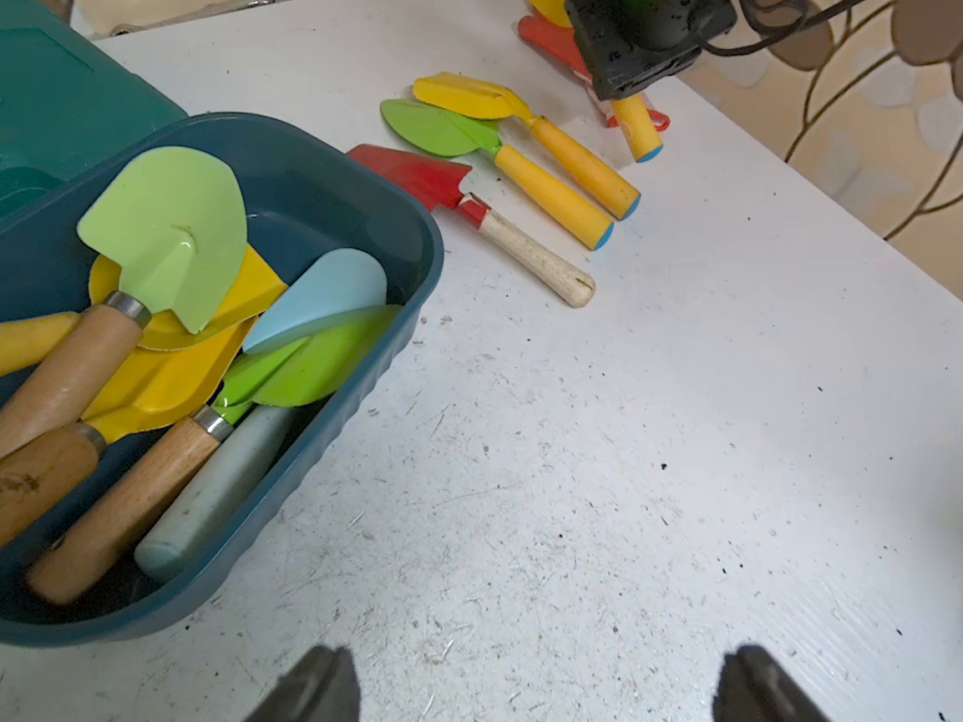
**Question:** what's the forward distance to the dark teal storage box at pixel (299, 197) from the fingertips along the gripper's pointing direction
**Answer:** 29 centimetres or so.

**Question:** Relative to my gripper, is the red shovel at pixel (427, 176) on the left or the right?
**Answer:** Confirmed: left.

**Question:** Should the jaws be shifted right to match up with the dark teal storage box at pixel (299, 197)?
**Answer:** No

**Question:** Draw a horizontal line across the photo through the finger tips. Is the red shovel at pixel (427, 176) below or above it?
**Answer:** The red shovel at pixel (427, 176) appears above the finger tips in the photo.

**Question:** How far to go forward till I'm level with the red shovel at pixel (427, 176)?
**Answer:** That'd be 34 centimetres.

